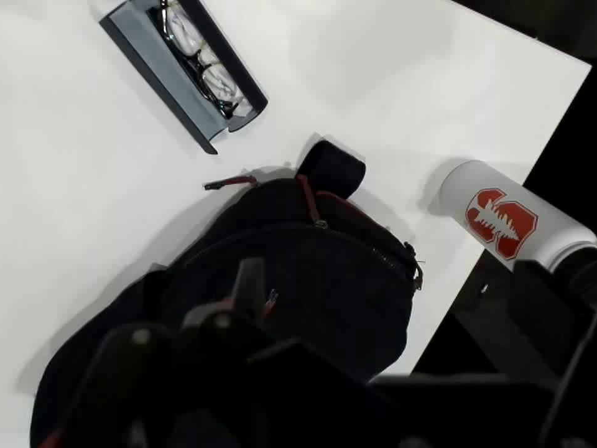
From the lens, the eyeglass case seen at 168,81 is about 50 cm away.
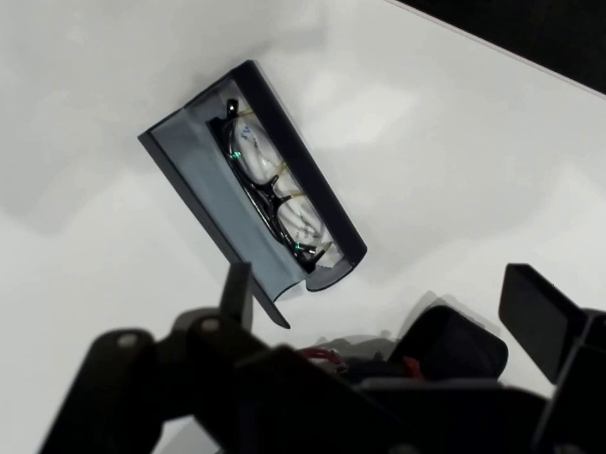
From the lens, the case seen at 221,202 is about 34 cm away.
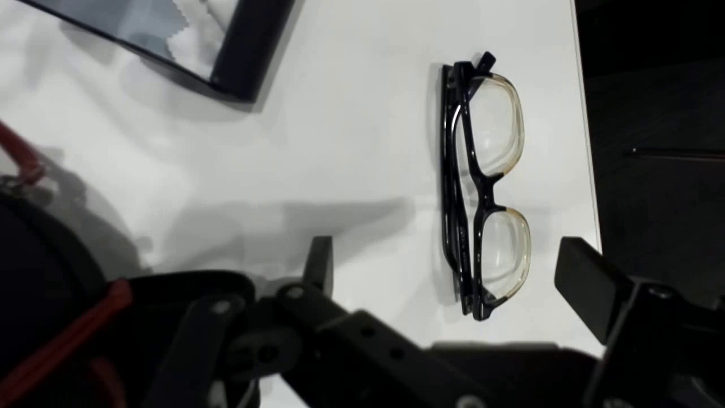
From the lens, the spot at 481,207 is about 23 cm away.
